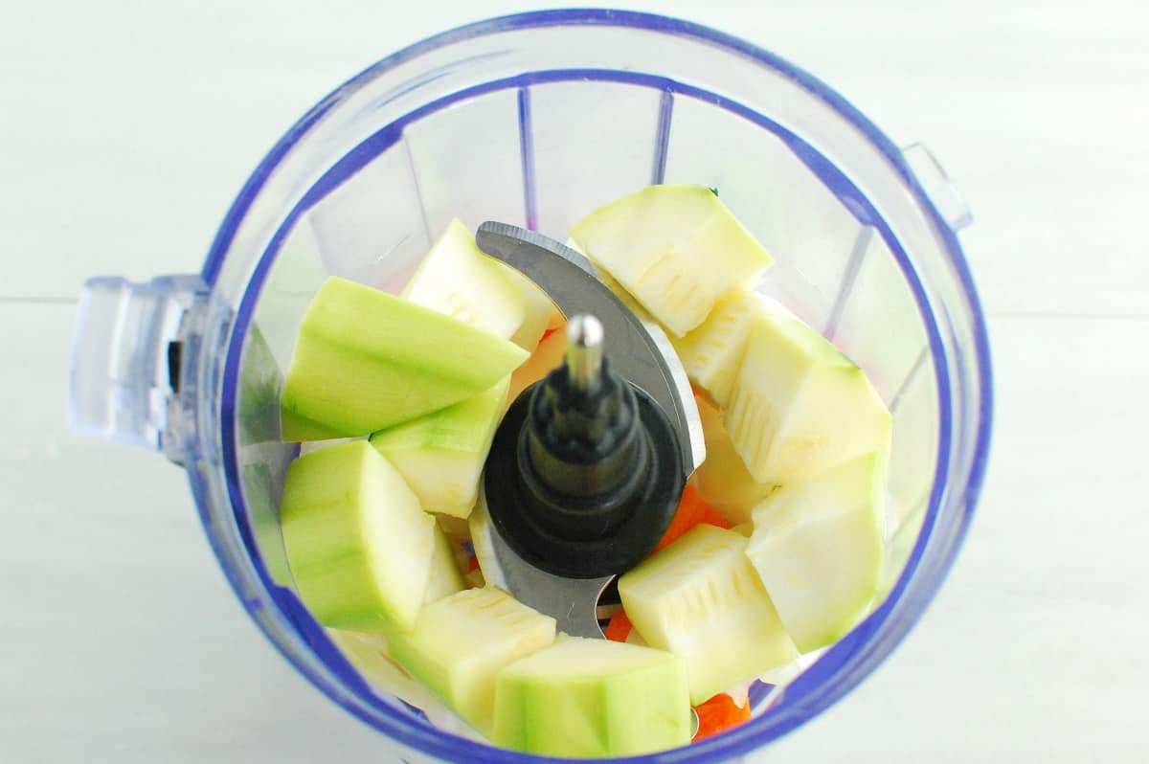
Measured point to point, the carrot piece at (689, 517) and the blender handle at (136, 362) are 4.5 in apart.
For the blender handle at (136, 362), the width is 0.9 in.
The metal spindle tip measures 0.2 in across.
